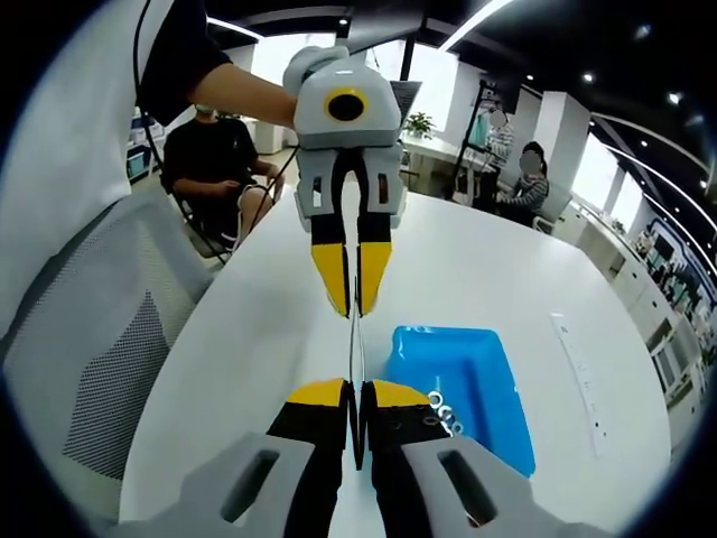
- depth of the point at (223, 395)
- It's 178 mm away.
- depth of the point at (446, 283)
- It's 363 mm away.
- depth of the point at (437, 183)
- It's 2517 mm away.
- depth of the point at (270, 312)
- It's 269 mm away.
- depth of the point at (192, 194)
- It's 839 mm away.
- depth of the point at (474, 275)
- It's 394 mm away.
